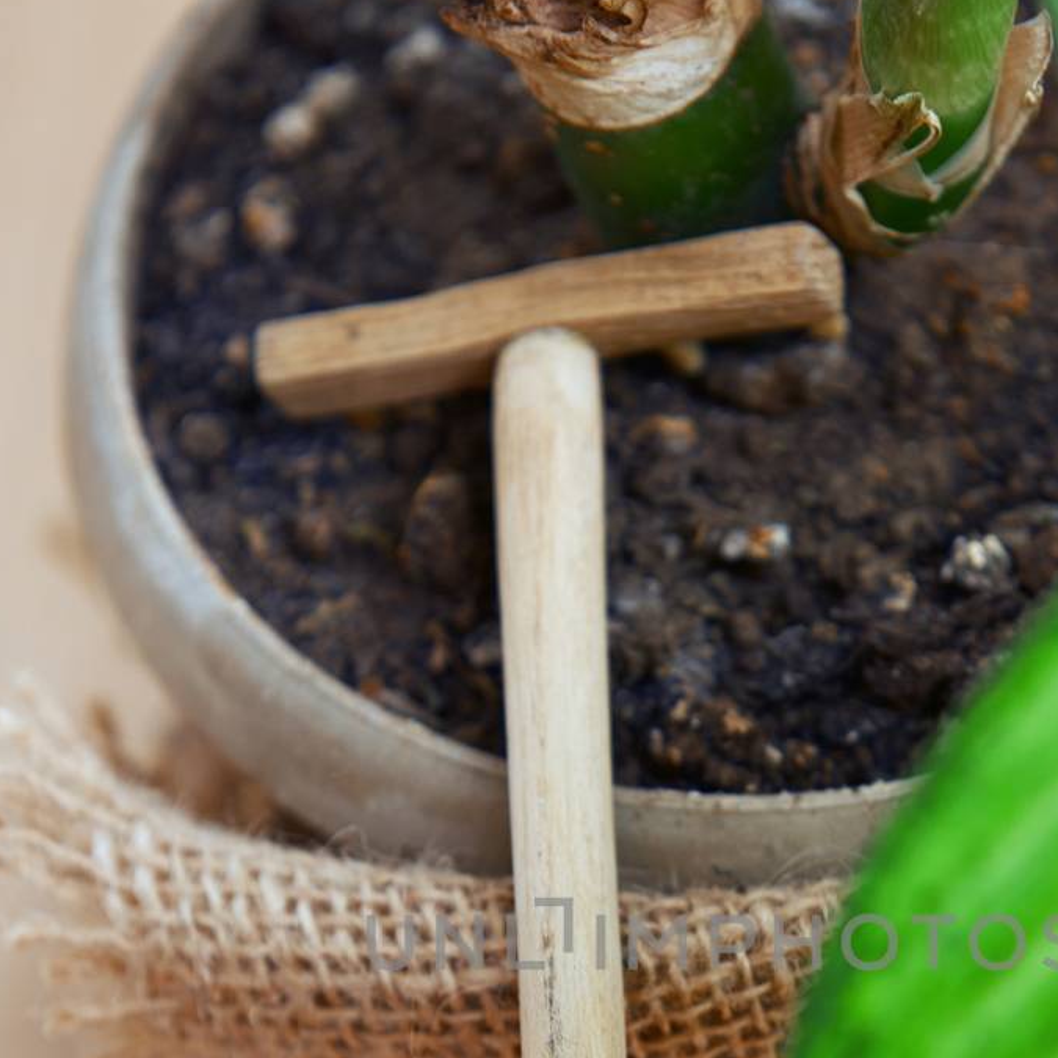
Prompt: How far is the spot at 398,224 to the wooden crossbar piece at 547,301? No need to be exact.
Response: ~5 cm

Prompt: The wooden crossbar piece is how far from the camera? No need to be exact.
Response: ~39 cm

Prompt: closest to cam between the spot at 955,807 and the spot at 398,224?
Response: The spot at 955,807

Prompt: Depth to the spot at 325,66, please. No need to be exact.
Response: ~45 cm

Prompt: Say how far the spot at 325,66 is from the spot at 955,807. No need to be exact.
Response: ~25 cm

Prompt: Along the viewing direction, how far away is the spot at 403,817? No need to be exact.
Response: ~39 cm

